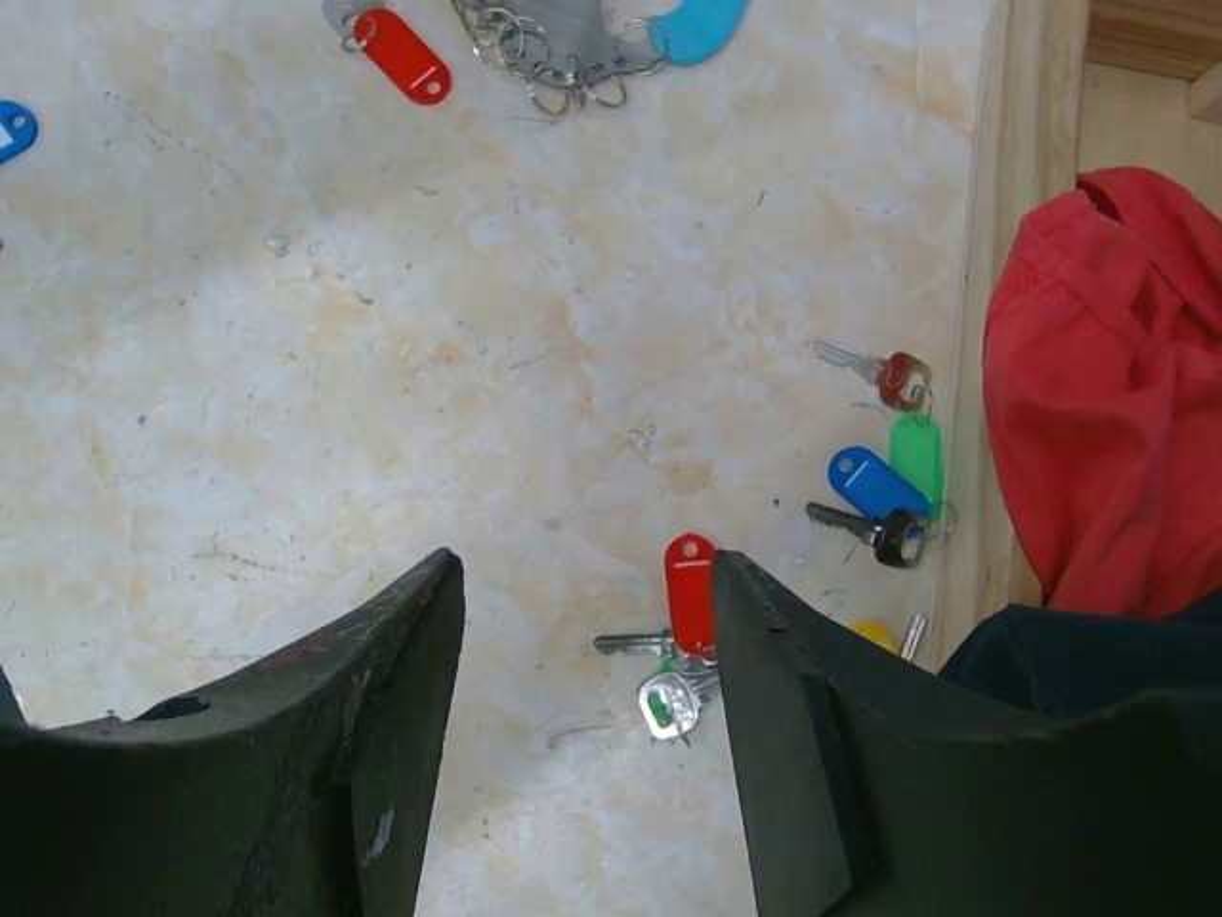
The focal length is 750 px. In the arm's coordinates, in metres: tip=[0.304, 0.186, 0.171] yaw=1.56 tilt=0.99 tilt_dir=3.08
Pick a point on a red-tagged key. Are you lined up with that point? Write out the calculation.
Red-tagged key: at (690, 554)
Spot straight below the gripper: (563, 560)
Offset right in the image ≈ 0.052 m
Offset up in the image ≈ 0.003 m
Image right, in the arm's axes = (cos(yaw), sin(yaw)) = (cos(1.56), sin(1.56)) = (0.011, 1.000)
Image up, in the arm's axes = (-sin(yaw), cos(yaw)) = (-1.000, 0.011)
Move = offset right · image right + offset up · image up = 0.052 · (0.011, 1.000) + 0.003 · (-1.000, 0.011) = (-0.002, 0.052) m
New position = tip + move = (0.304, 0.186) + (-0.002, 0.052) = (0.302, 0.238) m
Length of the move = √((-0.002)² + 0.052²) = 0.052 m
Lined up (within 0.02 m)? 0.052 ≥ 0.02, so no
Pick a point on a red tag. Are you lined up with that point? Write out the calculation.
Red tag: at (384, 37)
Spot straight below the gripper: (563, 560)
Offset right in the image ≈ -0.079 m
Offset up in the image ≈ 0.221 m
Image right, in the arm's axes = (cos(yaw), sin(yaw)) = (cos(1.56), sin(1.56)) = (0.011, 1.000)
Image up, in the arm's axes = (-sin(yaw), cos(yaw)) = (-1.000, 0.011)
Move = offset right · image right + offset up · image up = -0.079 · (0.011, 1.000) + 0.221 · (-1.000, 0.011) = (-0.222, -0.077) m
New position = tip + move = (0.304, 0.186) + (-0.222, -0.077) = (0.082, 0.109) m
Length of the move = √((-0.222)² + (-0.077)²) = 0.235 m
Lined up (within 0.02 m)? 0.235 ≥ 0.02, so no
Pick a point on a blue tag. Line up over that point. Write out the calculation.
Blue tag: at (863, 478)
Spot straight below the gripper: (563, 560)
Offset right in the image ≈ 0.124 m
Offset up in the image ≈ 0.034 m
Image right, in the arm's axes = (cos(yaw), sin(yaw)) = (cos(1.56), sin(1.56)) = (0.011, 1.000)
Image up, in the arm's axes = (-sin(yaw), cos(yaw)) = (-1.000, 0.011)
Move = offset right · image right + offset up · image up = 0.124 · (0.011, 1.000) + 0.034 · (-1.000, 0.011) = (-0.033, 0.124) m
New position = tip + move = (0.304, 0.186) + (-0.033, 0.124) = (0.271, 0.310) m
Length of the move = √((-0.033)² + 0.124²) = 0.128 m
Already lined up (within 0.02 m)? 0.128 ≥ 0.02, so no
